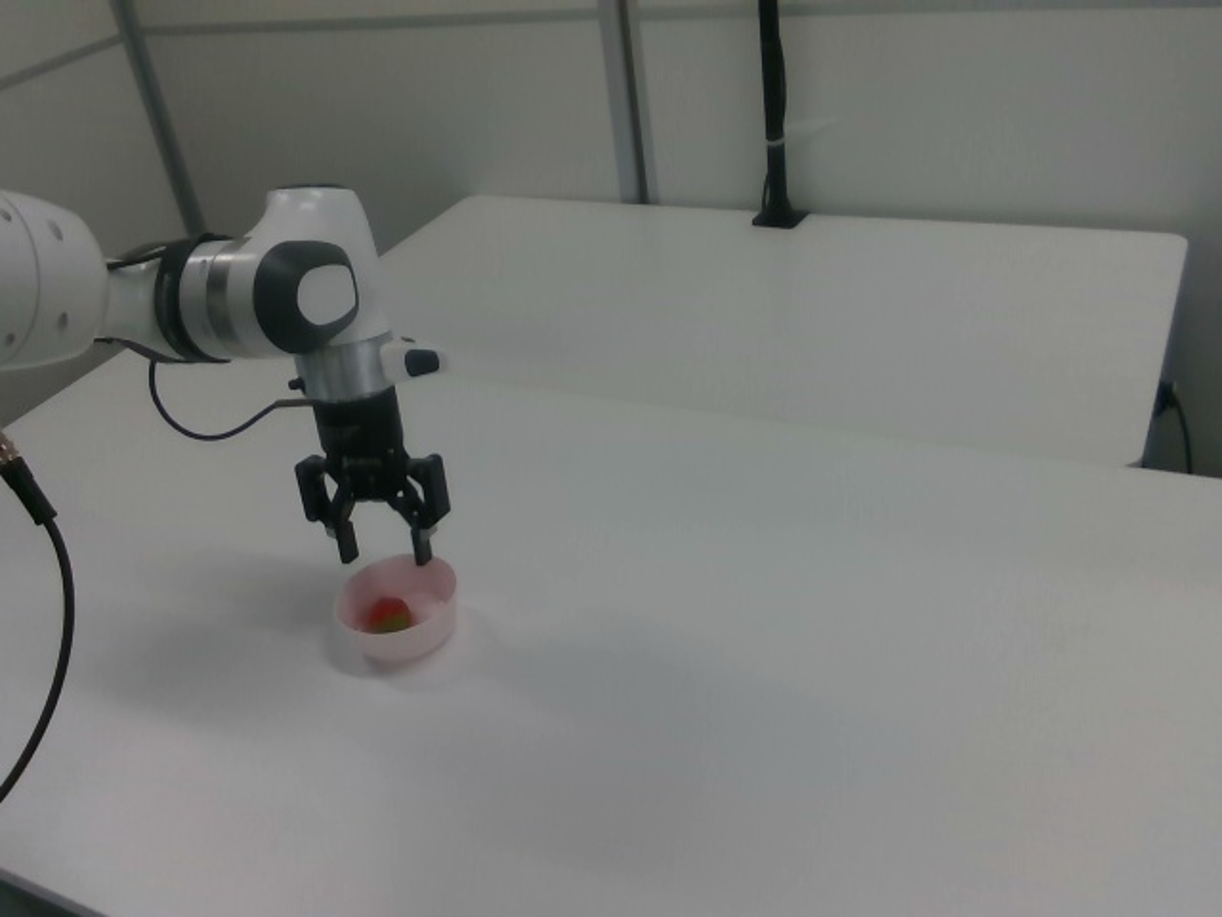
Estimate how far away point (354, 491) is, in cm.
107.4
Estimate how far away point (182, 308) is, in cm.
91.3
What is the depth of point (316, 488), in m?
1.09
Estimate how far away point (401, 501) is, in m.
1.06
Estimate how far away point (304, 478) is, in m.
1.08
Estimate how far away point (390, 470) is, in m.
1.05
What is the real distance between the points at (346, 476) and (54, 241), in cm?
40.5
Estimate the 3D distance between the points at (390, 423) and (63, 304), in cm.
37.3
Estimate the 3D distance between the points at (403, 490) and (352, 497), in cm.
4.8
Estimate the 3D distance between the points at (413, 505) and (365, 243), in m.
0.24
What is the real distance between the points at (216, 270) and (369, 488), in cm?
25.4
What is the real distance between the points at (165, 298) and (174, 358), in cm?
6.3
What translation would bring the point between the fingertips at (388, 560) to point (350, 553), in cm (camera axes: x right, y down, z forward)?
-3.8, -0.7, 0.7
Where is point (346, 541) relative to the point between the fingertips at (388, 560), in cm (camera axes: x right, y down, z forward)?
-4.0, -1.8, 0.1
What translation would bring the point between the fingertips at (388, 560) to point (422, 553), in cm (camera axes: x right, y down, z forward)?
3.7, -0.9, -2.5
